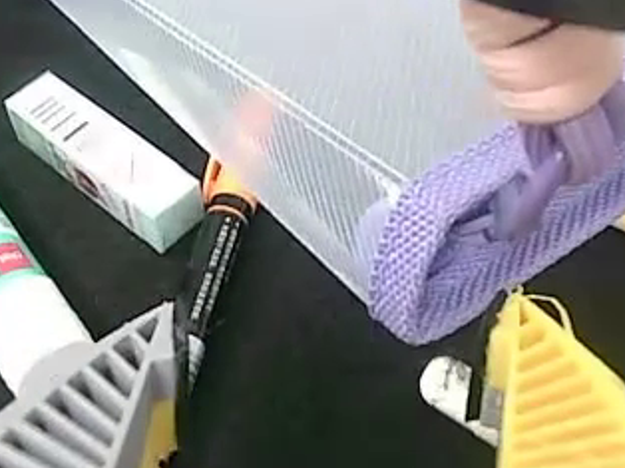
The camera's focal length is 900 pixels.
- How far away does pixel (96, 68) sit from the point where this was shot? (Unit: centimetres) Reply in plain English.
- Somewhere near 27 cm.
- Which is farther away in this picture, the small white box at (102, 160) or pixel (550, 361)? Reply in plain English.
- Farther: the small white box at (102, 160)
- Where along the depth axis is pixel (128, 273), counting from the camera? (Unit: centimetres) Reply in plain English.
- It's 23 cm away.
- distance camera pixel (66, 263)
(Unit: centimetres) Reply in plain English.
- The camera is 23 cm from pixel (66, 263).
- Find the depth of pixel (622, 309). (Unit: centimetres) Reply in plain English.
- That's 22 cm.
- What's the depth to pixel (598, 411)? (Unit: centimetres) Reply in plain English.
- It's about 11 cm away.
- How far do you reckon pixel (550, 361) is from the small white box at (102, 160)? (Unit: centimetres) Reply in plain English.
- Around 14 cm, point to point.
